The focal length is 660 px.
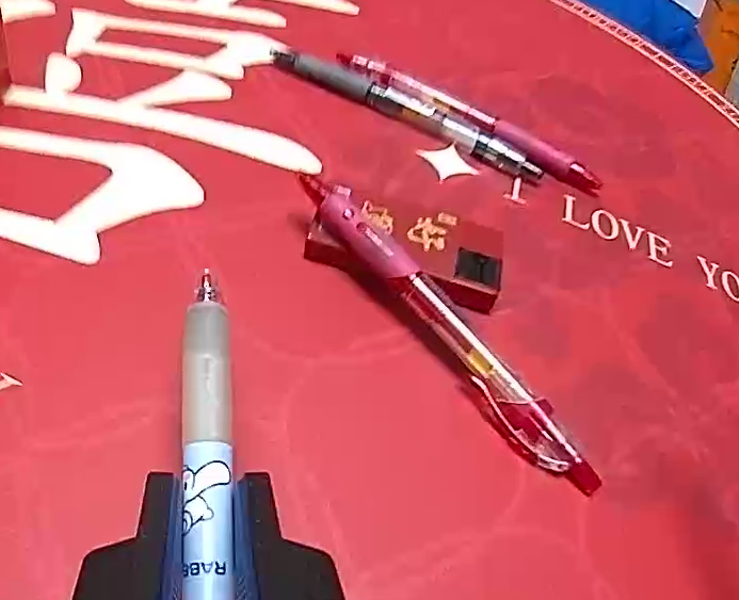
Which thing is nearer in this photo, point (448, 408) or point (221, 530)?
point (221, 530)

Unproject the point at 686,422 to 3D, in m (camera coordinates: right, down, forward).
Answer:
(0.119, 0.042, 0.218)

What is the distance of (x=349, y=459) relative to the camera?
0.593ft

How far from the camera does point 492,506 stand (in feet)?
0.59

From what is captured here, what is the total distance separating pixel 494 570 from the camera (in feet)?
0.55

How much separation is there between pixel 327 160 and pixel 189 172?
2.26 inches

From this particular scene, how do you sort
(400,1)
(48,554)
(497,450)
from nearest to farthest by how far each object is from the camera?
1. (48,554)
2. (497,450)
3. (400,1)

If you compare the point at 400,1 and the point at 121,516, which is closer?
the point at 121,516

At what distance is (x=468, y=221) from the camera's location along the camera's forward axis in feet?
0.79

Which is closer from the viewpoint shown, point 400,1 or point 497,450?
point 497,450

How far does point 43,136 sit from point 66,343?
0.11m

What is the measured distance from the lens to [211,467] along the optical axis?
121 millimetres

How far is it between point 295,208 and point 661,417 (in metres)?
0.16

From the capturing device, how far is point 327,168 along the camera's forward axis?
263 mm

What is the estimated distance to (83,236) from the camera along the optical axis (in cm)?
21.3

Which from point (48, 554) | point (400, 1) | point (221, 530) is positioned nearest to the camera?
point (221, 530)

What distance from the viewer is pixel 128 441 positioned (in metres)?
0.17

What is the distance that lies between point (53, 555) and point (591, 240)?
0.23m

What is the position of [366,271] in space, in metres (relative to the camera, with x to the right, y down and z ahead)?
(-0.001, -0.010, 0.228)

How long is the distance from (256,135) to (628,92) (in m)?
0.25

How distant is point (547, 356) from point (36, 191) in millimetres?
197

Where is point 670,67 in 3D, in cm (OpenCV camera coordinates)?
(23.6, -17.1, 43.7)

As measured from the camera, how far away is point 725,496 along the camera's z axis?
202mm
